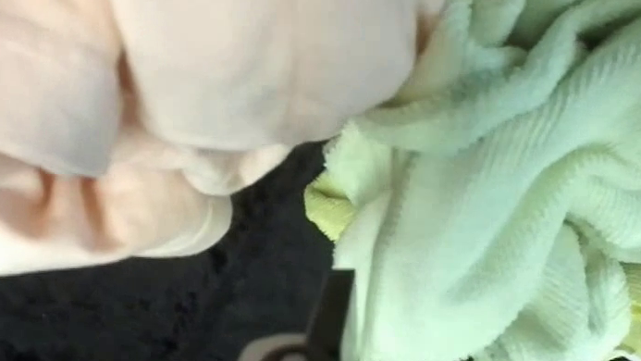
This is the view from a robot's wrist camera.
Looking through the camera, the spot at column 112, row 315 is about 14.3 in away.
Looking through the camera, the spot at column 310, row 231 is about 12.7 in away.
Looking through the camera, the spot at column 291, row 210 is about 12.5 in away.
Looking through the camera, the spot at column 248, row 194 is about 12.5 in away.
